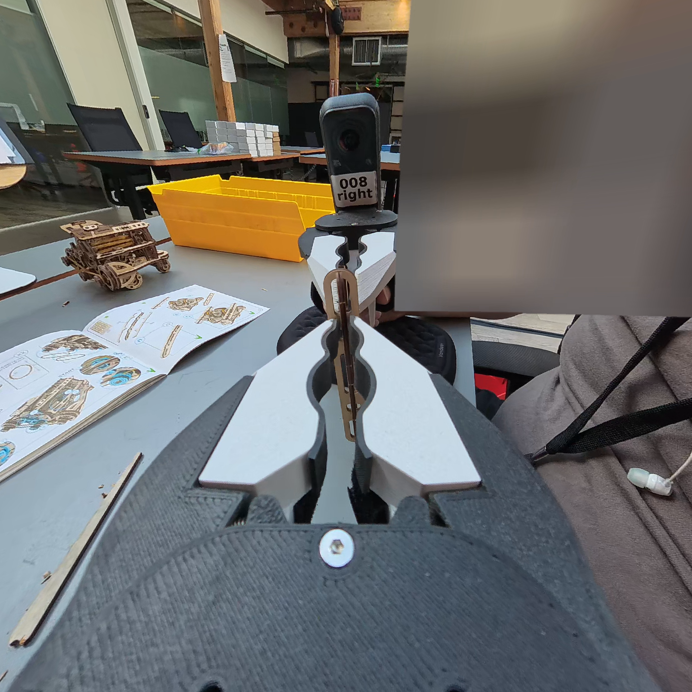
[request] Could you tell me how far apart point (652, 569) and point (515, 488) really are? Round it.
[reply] 23 centimetres
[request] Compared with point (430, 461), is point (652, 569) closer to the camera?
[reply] nope
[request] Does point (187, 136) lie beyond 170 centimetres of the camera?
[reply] yep
